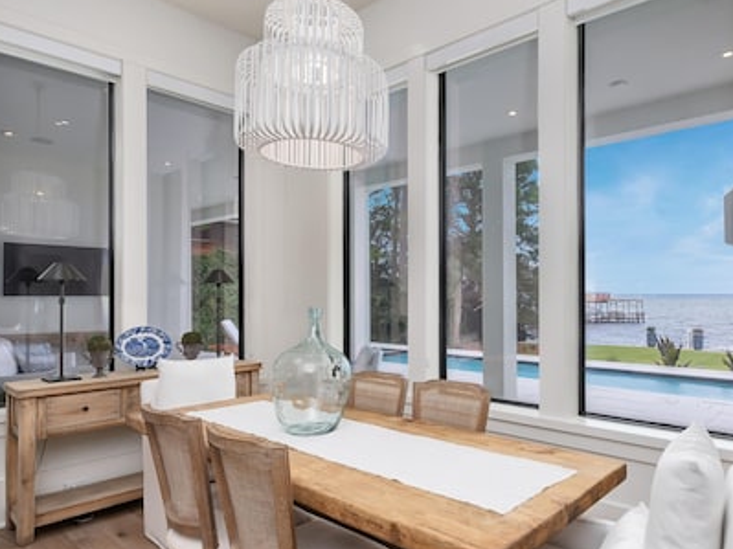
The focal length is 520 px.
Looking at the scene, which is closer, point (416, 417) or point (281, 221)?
point (416, 417)

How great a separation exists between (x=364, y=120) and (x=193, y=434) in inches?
56.0

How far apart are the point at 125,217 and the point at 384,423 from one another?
8.04 ft

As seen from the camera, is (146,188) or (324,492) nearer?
(324,492)

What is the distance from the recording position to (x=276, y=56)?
221 centimetres

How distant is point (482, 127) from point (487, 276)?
3.30ft

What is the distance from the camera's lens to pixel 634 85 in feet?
9.45

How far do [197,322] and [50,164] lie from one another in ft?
4.64

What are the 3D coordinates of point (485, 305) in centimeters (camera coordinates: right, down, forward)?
(80, 21, 340)

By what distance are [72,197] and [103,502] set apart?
6.49 ft

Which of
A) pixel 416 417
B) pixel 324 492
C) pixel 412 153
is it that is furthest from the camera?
pixel 412 153

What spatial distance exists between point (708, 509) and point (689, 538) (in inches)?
3.0

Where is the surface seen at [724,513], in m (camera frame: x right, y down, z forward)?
(0.89, 0.59, 1.18)

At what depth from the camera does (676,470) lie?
42.6 inches

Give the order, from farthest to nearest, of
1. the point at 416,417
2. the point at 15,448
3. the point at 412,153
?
1. the point at 412,153
2. the point at 15,448
3. the point at 416,417

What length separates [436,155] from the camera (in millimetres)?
3675

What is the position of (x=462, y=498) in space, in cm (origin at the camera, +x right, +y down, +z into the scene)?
(28, 66, 148)

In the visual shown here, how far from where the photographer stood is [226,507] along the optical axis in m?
1.68

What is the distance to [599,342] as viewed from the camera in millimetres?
2837

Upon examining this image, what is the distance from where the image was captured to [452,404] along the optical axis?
2.43 m

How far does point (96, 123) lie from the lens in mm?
3860

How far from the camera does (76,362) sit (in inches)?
143

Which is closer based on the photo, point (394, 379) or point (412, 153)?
point (394, 379)
